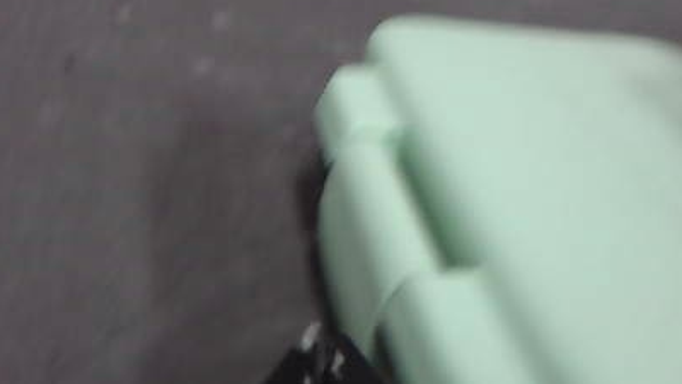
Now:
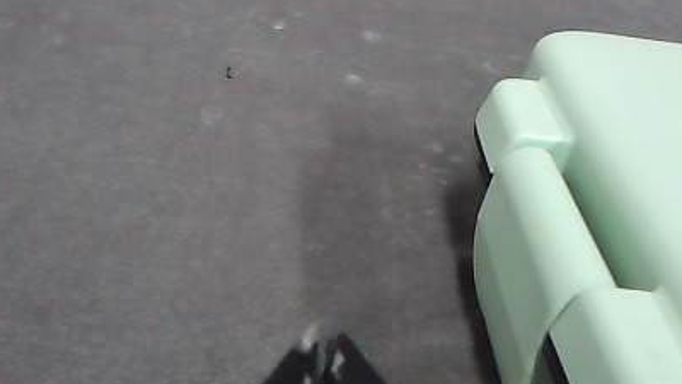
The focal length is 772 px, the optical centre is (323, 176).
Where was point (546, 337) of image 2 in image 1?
[377, 322]
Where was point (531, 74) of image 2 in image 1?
[368, 60]
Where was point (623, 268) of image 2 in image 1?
[451, 252]
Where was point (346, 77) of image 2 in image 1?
[195, 65]
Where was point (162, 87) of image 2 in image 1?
out of view
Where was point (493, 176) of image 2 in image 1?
[330, 167]
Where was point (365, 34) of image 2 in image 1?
[215, 20]
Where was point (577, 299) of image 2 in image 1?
[402, 287]
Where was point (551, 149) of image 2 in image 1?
[384, 138]
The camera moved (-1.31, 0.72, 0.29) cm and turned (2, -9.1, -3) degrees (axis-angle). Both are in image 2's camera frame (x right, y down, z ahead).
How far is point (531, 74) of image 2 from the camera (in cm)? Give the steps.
Same point in image 1: (368, 60)
Lens distortion: small
Corrected for the turn = (368, 60) rotated by (-2, 9.1, 3) degrees = (498, 91)
Shift in x = 498 - 531 = -33 px
Pixels from centre = 498 - 323 = 175 px
Depth = (focal length * move right - pixels from centre * move ahead) / shift = (772 * (-1.31) - 175 * 0.29) / (-33) = (-1011.32 - 50.75) / (-33) = -1062.07 / (-33) = 32.2 cm
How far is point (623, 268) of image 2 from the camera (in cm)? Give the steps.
Same point in image 1: (451, 252)
Lens distortion: small
Corrected for the turn = (451, 252) rotated by (-2, 9.1, 3) degrees = (577, 293)
Shift in x = 577 - 623 = -46 px
Pixels from centre = 577 - 323 = 254 px
Depth = (focal length * move right - pixels from centre * move ahead) / shift = (772 * (-1.31) - 254 * 0.29) / (-46) = (-1011.32 - 73.66) / (-46) = -1084.98 / (-46) = 23.6 cm
